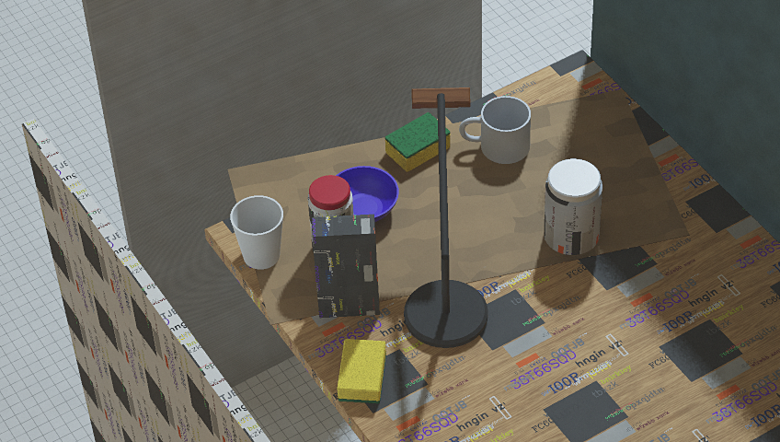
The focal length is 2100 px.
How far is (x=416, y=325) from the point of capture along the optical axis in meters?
3.263

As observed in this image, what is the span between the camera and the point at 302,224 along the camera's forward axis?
343.5 centimetres

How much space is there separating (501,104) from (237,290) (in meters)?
0.864

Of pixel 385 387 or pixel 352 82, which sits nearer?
pixel 385 387

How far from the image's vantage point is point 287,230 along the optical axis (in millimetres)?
3427

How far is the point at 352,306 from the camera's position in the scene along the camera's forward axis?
3283mm

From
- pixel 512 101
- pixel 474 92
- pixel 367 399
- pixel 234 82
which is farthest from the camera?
pixel 474 92

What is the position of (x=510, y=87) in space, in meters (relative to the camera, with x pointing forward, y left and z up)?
(3.633, -0.209, 0.231)

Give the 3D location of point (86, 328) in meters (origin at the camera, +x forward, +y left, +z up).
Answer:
(3.297, 0.475, -0.168)

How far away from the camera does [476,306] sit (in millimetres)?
3285

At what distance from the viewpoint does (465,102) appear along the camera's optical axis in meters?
3.241

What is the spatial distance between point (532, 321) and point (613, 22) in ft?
2.013

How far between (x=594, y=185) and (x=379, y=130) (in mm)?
869

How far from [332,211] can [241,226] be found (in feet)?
0.564

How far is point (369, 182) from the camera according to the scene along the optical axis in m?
3.470

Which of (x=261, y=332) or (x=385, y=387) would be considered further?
(x=261, y=332)

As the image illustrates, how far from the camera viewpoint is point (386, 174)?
11.314 ft
